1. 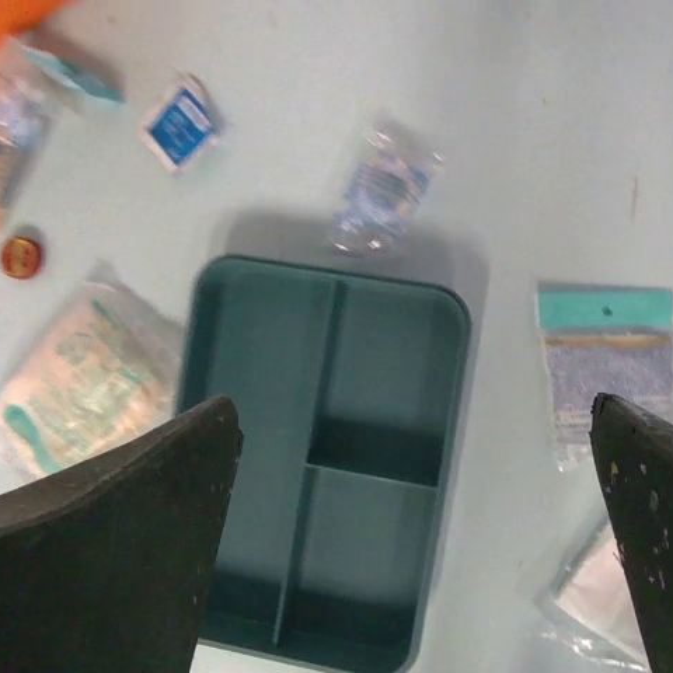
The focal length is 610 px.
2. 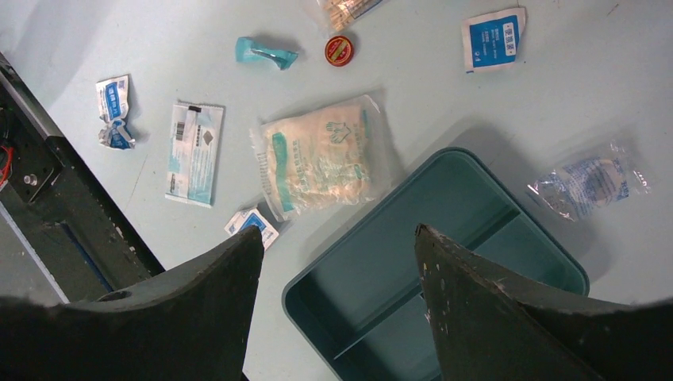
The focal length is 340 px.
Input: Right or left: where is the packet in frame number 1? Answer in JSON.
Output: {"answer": "right"}
